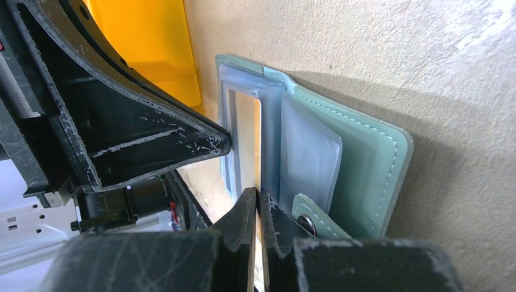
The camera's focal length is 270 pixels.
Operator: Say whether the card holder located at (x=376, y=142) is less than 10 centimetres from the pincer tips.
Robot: yep
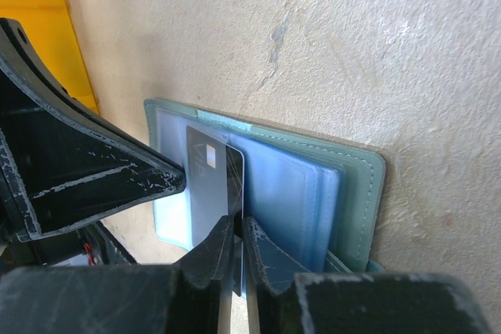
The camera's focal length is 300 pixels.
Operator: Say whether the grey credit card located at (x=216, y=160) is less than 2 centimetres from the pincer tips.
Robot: nope
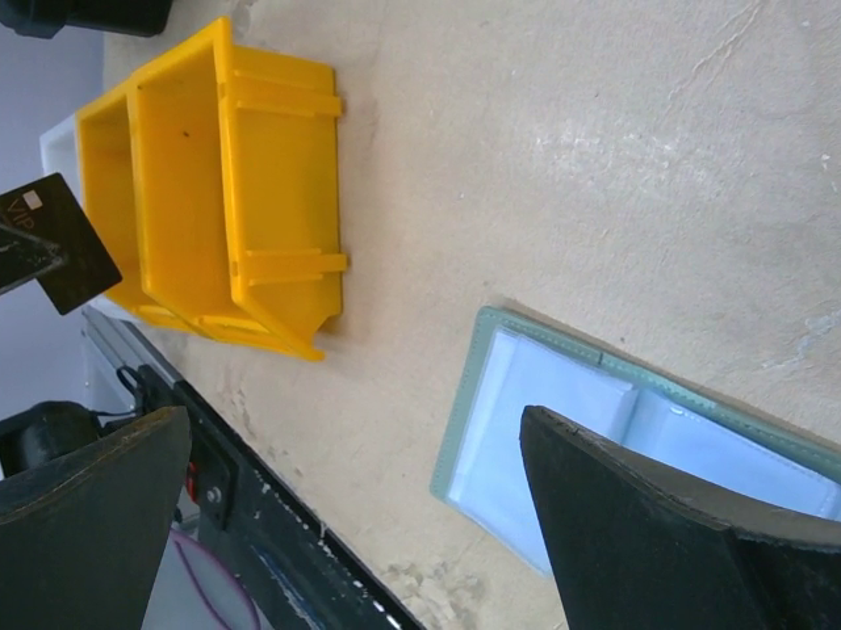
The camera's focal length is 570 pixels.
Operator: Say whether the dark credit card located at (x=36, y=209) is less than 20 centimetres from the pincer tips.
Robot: nope
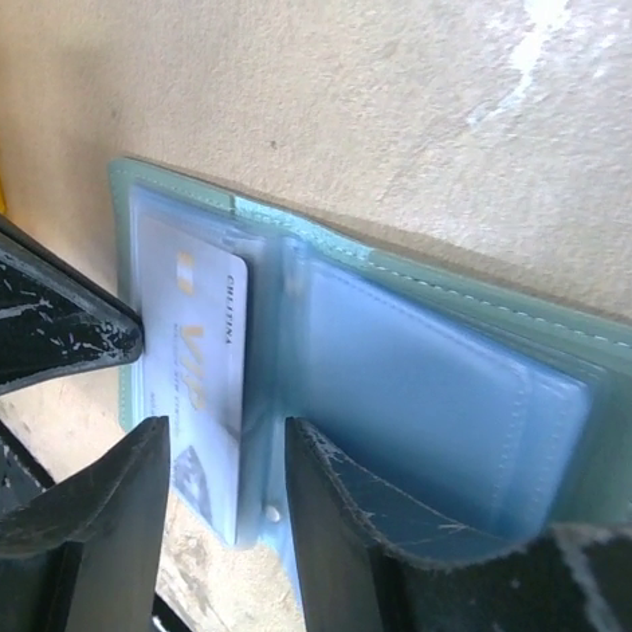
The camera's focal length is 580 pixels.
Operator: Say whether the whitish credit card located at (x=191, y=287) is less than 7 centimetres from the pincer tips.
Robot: yep
